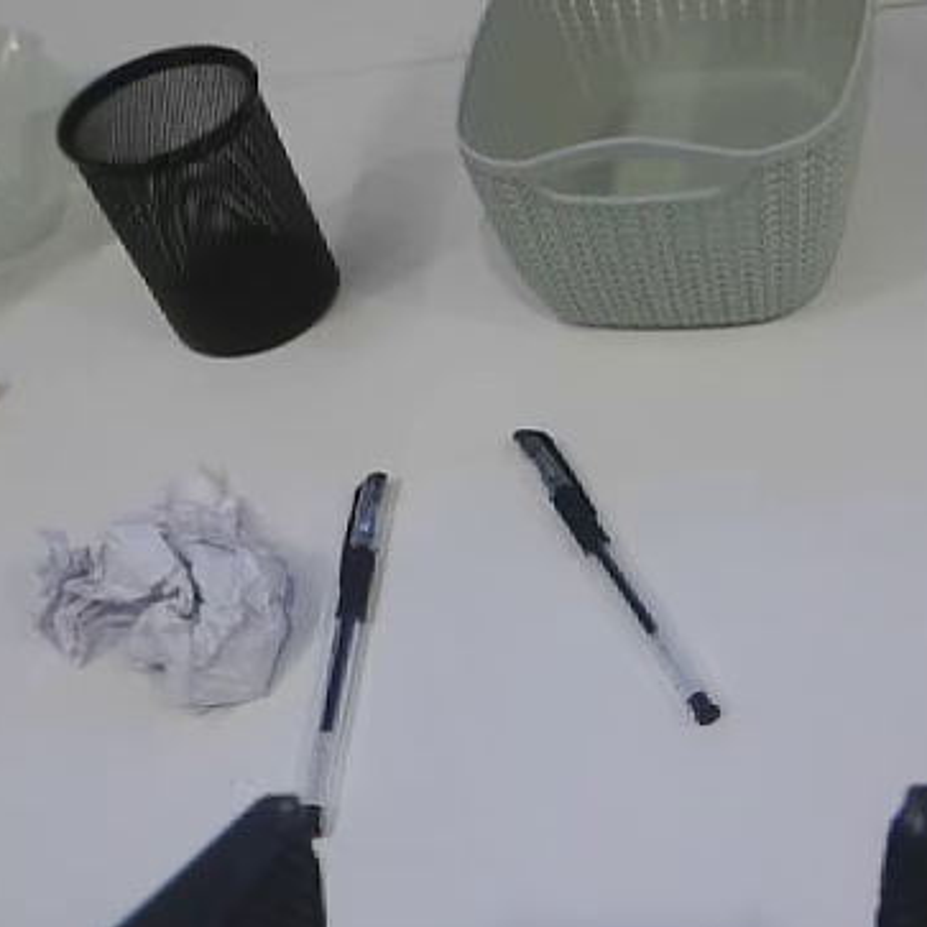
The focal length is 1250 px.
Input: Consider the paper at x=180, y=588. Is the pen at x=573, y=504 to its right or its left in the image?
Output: right
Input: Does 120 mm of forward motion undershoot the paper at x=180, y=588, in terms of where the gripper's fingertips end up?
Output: yes
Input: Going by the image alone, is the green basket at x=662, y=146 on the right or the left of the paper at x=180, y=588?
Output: right
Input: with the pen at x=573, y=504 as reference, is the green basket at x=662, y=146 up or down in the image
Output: up
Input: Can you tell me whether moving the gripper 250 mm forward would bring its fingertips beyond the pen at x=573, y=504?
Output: no
